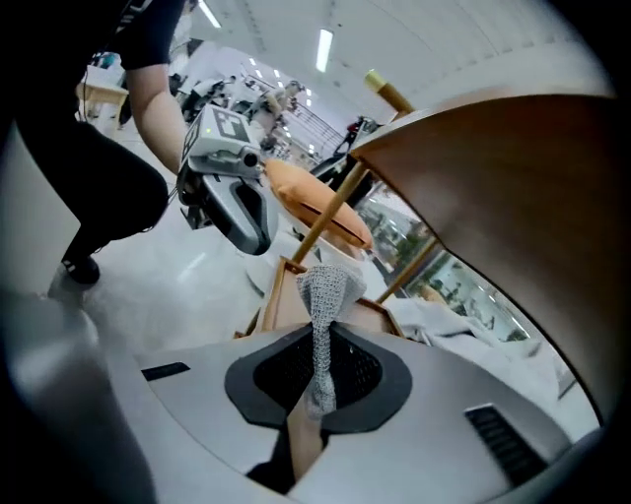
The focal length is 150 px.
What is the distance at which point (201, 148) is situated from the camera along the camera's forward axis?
12.0 cm

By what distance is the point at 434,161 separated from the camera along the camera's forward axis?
86mm

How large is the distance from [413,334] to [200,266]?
36.44 inches

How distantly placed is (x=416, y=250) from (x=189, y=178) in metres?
1.020

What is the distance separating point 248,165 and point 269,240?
0.112 metres

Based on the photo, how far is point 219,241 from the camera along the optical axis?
802mm

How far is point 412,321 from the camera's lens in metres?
0.408

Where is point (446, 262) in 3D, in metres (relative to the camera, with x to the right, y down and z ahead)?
(0.789, 0.073, 0.779)

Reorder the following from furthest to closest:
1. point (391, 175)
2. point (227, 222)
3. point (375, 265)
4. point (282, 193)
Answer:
1. point (375, 265)
2. point (282, 193)
3. point (391, 175)
4. point (227, 222)

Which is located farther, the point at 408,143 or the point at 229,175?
the point at 229,175

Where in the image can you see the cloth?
(324, 291)

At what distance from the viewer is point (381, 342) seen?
7.6 centimetres

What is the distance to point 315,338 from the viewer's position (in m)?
0.095

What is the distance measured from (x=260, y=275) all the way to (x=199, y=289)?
0.282m

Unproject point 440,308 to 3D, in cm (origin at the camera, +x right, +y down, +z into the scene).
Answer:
(39.6, 19.3, 40.0)

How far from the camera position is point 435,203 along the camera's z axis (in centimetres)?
15.1

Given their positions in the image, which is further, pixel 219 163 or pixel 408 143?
pixel 219 163

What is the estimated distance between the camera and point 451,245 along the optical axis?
23.4cm
